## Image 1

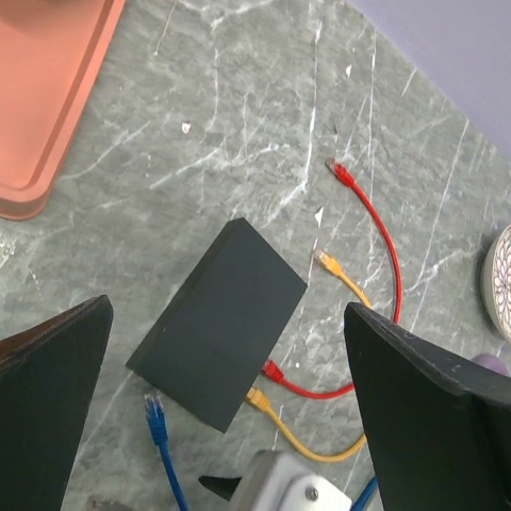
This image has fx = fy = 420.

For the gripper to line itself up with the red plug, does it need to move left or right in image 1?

right

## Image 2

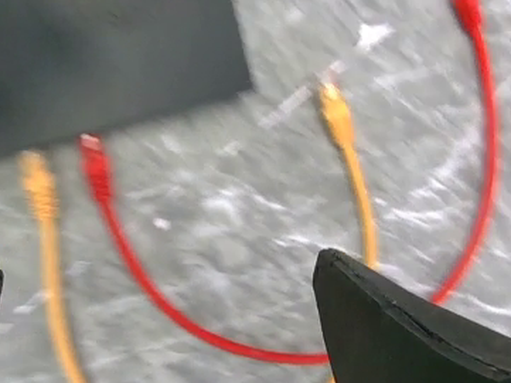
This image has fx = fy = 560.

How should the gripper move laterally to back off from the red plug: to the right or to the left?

right

